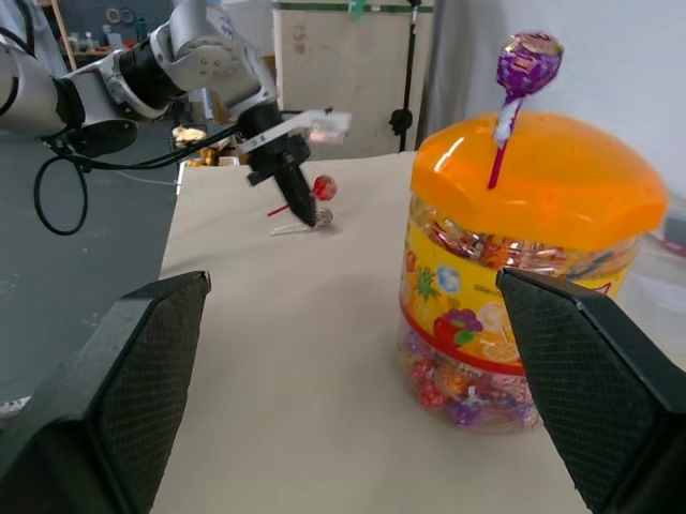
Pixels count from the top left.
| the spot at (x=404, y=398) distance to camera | 34.4 cm |
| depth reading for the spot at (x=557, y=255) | 22.6 cm |
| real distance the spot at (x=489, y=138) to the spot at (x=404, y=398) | 21.2 cm |
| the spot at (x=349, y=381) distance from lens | 35.8 cm |
